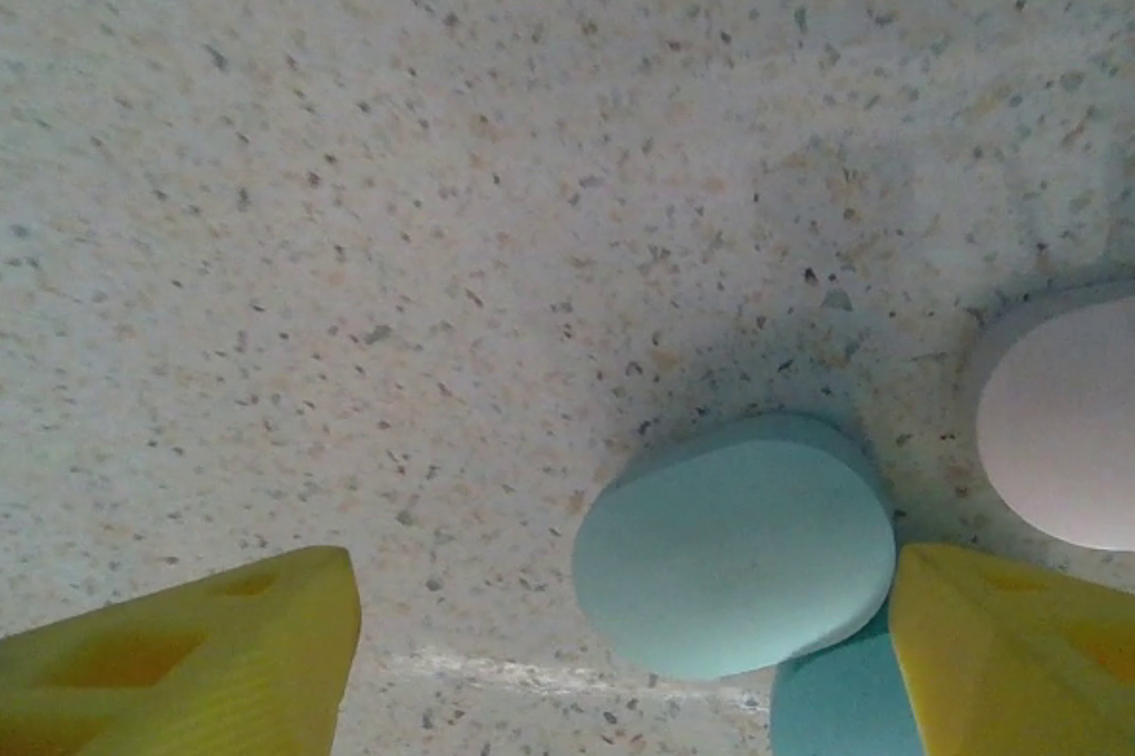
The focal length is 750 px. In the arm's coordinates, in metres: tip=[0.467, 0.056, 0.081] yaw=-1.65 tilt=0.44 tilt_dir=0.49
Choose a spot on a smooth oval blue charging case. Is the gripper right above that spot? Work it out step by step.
Smooth oval blue charging case: at (737, 554)
Spot straight below the gripper: (678, 479)
Offset right in the image: about 0.010 m
Offset up in the image: about -0.012 m
Image right, in the arm's axes = (cos(yaw), sin(yaw)) = (cos(-1.65), sin(-1.65)) = (-0.079, -0.997)
Image up, in the arm's axes = (-sin(yaw), cos(yaw)) = (0.997, -0.079)
Move = offset right * image right + offset up * image up = 0.010 * (-0.079, -0.997) + (-0.012) * (0.997, -0.079) = (-0.013, -0.009) m
Target = tip + move = (0.467, 0.056) + (-0.013, -0.009) = (0.454, 0.047) m
Length of the move = sqrt((-0.013)^2 + (-0.009)^2) = 0.016 m
Lined up (within 0.02 m)? 0.016 < 0.02, so yes
